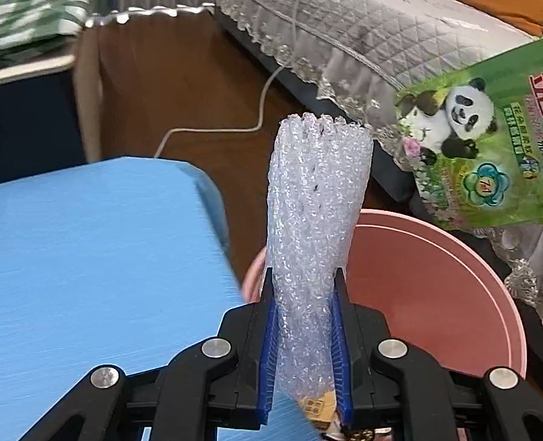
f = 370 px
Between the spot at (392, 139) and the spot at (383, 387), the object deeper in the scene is the spot at (392, 139).
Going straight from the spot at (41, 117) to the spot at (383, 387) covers 306 millimetres.
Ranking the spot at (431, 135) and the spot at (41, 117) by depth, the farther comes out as the spot at (41, 117).
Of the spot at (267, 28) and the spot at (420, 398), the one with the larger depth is the spot at (267, 28).
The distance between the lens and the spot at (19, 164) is 268 millimetres.
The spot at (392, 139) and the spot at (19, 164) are 603 millimetres apart.
